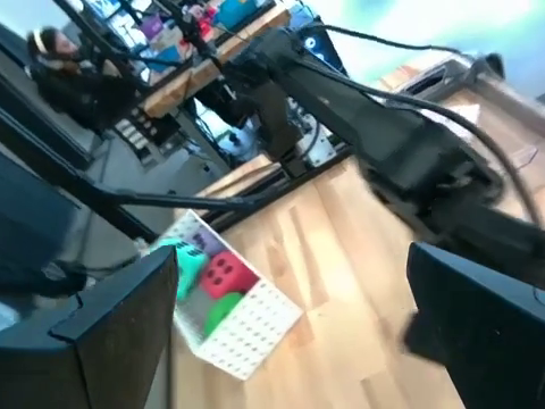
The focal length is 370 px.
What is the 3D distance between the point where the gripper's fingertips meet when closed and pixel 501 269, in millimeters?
222

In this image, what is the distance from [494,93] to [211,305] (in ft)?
2.027

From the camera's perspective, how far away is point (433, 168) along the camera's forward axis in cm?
28.9

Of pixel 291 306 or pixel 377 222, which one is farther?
pixel 377 222

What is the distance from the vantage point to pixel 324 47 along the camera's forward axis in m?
2.387

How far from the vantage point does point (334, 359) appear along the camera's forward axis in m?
0.526

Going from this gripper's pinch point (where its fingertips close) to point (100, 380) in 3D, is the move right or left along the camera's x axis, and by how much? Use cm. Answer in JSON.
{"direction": "left", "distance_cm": 3.9}

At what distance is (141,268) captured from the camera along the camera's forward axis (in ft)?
0.285

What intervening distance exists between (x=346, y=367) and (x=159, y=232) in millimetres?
538

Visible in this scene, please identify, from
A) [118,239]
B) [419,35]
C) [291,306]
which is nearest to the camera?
[291,306]

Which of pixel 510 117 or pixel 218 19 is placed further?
pixel 218 19

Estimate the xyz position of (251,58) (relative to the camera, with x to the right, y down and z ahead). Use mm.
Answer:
(-23, -157, 396)

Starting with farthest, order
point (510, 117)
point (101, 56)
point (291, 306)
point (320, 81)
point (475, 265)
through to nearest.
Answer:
point (101, 56)
point (510, 117)
point (291, 306)
point (320, 81)
point (475, 265)

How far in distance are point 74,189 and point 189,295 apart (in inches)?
11.56

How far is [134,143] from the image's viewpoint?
6.140ft

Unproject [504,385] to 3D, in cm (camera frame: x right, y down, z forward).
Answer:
(4.5, 3.5, 7.2)

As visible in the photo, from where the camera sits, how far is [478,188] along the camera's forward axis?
0.294 meters

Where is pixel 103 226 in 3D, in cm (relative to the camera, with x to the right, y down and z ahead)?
(-141.3, 18.5, 305.3)

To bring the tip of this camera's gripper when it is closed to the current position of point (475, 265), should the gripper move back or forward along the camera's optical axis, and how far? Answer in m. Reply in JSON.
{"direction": "back", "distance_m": 0.021}

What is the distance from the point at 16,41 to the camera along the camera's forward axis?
343.3cm

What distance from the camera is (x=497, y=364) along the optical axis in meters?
0.073

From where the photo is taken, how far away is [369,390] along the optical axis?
478mm

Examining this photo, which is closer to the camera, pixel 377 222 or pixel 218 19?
pixel 377 222

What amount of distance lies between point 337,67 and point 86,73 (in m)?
1.532

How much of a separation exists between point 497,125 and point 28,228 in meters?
3.377

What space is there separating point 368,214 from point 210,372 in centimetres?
38.3

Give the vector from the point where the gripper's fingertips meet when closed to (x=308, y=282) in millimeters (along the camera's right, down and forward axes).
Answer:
(52, 114, 523)
